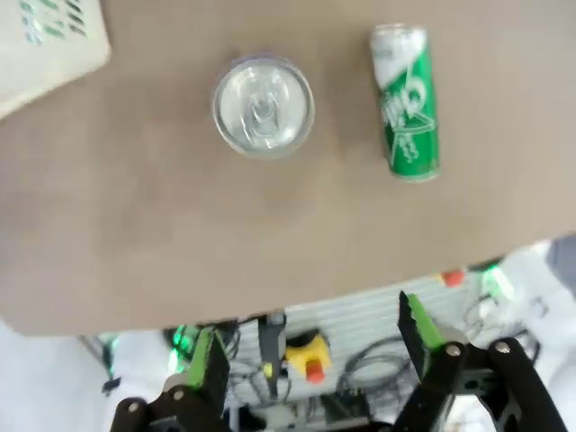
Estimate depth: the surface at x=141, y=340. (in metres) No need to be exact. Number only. 0.56
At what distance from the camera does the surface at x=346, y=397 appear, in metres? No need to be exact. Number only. 0.81
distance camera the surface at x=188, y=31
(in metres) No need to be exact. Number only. 0.24
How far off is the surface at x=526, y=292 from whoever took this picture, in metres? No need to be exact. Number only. 0.52
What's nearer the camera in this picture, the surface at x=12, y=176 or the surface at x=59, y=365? surface at x=12, y=176
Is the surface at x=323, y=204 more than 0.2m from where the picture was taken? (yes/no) yes
